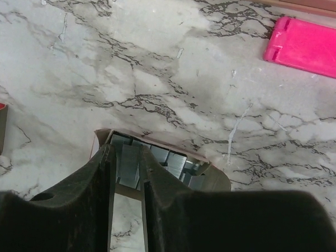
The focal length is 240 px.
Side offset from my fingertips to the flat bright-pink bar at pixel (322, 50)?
right 11.2 cm

